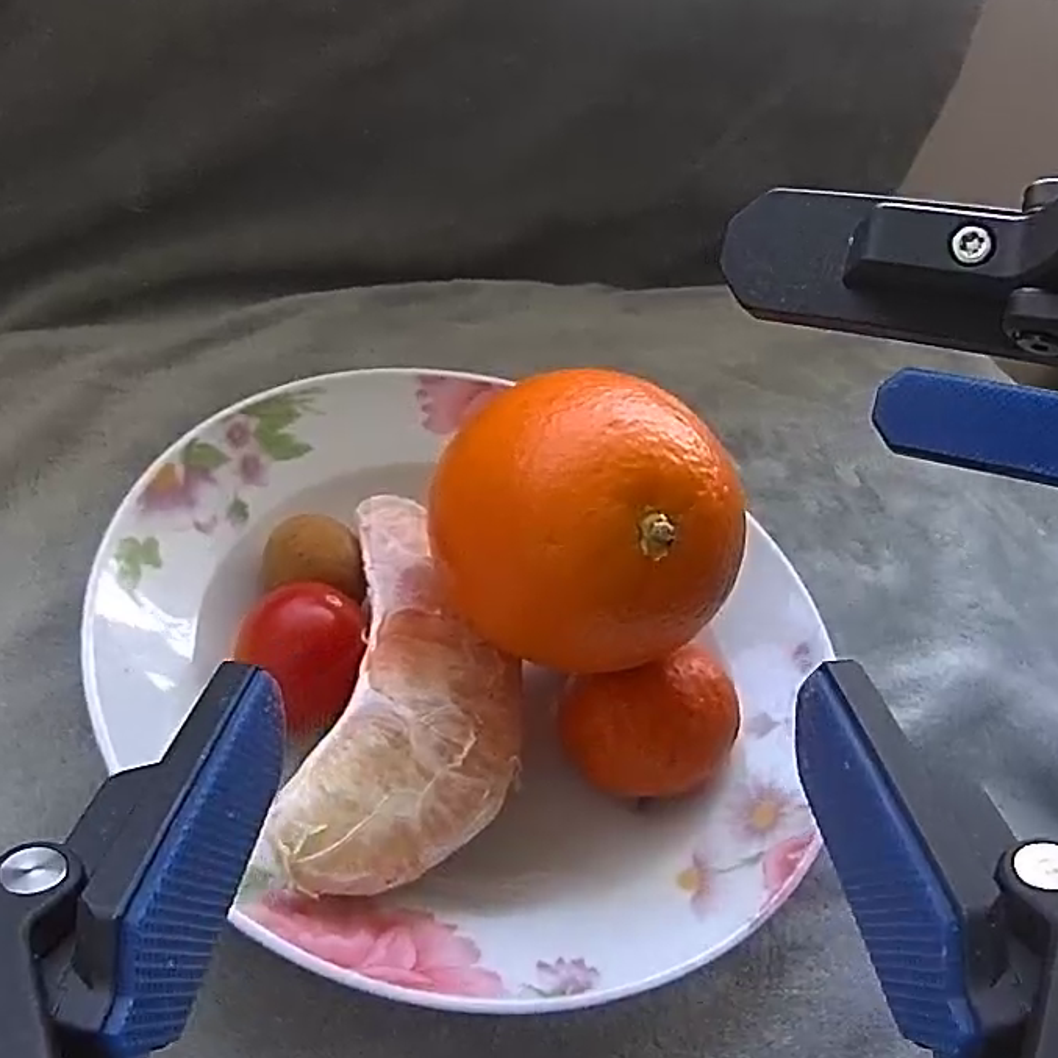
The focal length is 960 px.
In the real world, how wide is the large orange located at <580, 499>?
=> The real-world width of the large orange located at <580, 499> is close to 0.063 m.
